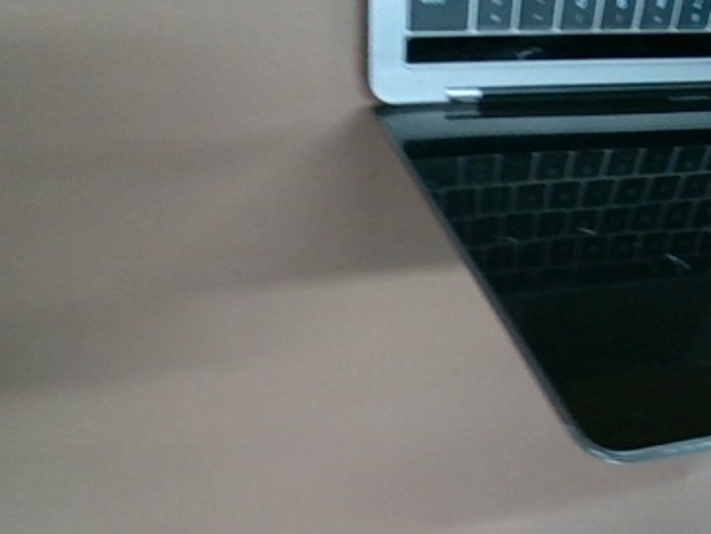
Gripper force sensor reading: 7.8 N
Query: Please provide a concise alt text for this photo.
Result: An open laptop, partly in view, with its keyboard reflected in its dark screen.
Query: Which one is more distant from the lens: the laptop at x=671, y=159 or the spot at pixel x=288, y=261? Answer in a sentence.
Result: The spot at pixel x=288, y=261 is more distant.
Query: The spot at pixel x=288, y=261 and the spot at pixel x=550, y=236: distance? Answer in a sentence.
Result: I'd say 14.8 cm.
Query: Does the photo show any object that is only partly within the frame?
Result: Yes, one object extends beyond the edge of the frame.
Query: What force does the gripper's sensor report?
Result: The gripper's force sensor reports 7.8 N.
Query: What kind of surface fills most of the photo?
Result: A plain, pinkish-beige surface
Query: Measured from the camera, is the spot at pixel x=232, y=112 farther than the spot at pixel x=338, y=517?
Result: no
